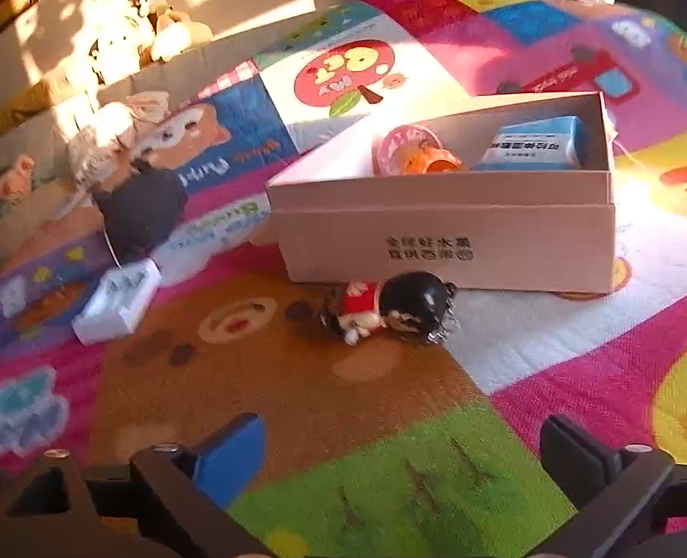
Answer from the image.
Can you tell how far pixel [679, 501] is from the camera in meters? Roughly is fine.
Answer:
approximately 0.07 meters
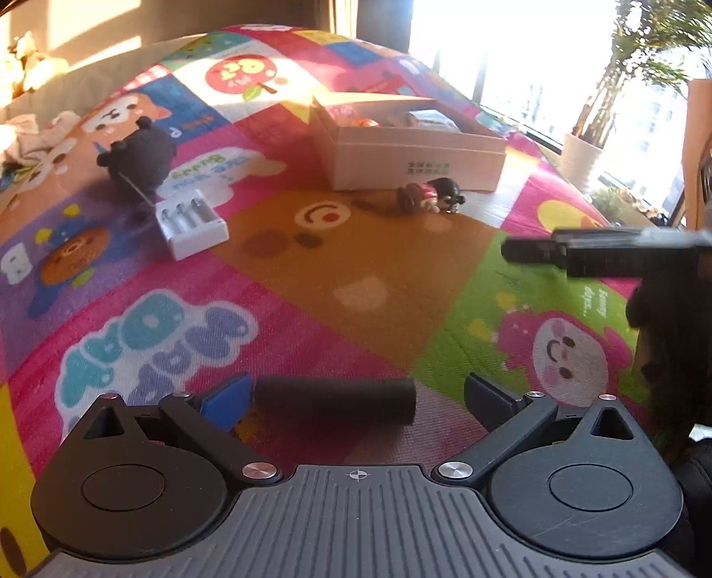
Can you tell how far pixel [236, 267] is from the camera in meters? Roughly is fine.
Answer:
approximately 0.23 meters
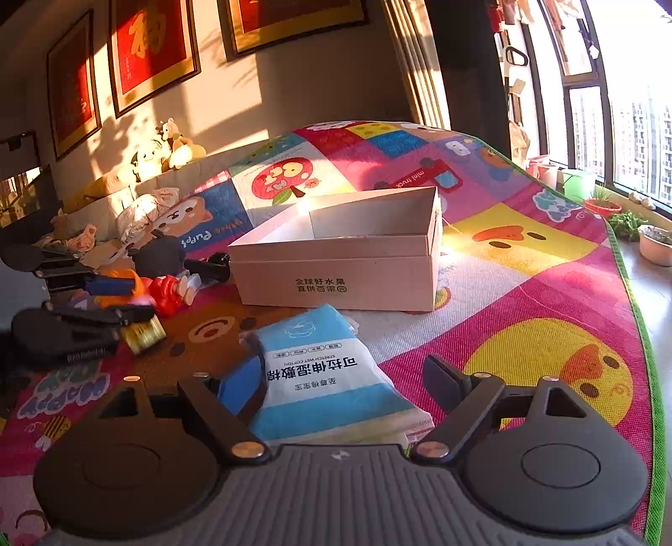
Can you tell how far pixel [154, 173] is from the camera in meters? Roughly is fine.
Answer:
approximately 1.43 meters
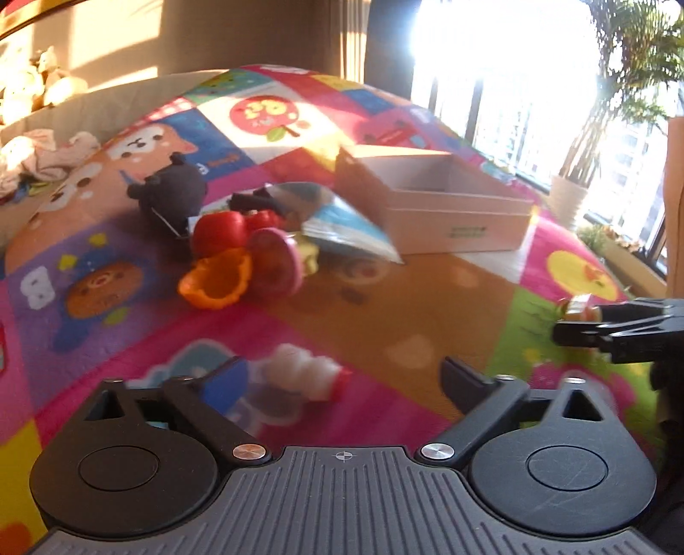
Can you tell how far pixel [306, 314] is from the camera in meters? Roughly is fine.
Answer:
approximately 0.24 meters
